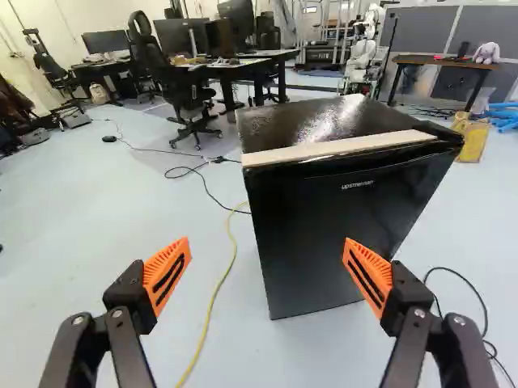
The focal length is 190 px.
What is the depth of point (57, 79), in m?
4.021
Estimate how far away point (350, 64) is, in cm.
254.1
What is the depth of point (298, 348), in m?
0.790
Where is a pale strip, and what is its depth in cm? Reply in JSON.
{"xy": [340, 149], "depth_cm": 41.0}
